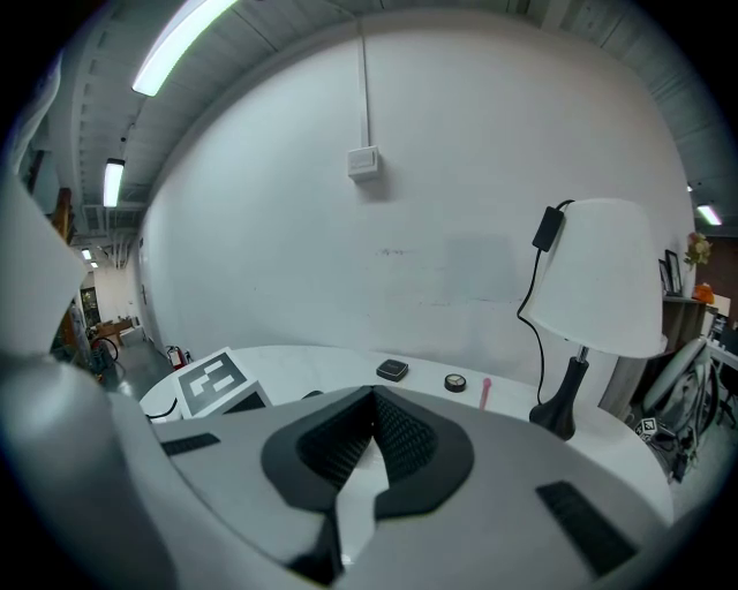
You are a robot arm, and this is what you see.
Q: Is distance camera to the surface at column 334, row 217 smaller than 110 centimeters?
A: Yes.
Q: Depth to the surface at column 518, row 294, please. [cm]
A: Approximately 39.3 centimeters.
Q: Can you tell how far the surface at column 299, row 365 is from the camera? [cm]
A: Approximately 47.6 centimeters.
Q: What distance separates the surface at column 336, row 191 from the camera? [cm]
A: Approximately 48.1 centimeters.
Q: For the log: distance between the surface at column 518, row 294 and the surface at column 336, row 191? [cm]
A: Approximately 60.6 centimeters.
